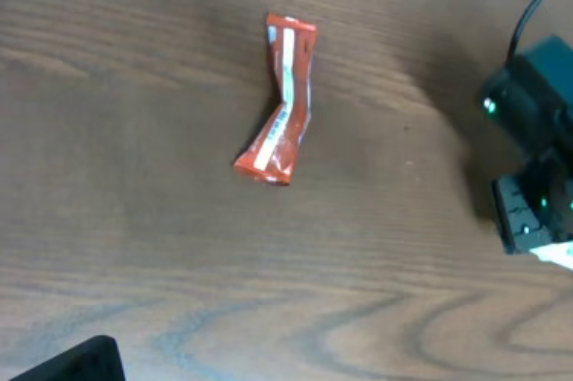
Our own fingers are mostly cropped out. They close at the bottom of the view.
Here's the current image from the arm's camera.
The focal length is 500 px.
1. Is the orange packet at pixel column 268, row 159 leftward or rightward of the gripper?
left
2. how far do the fingers have to go forward to get to the orange packet
In mm, please.
328
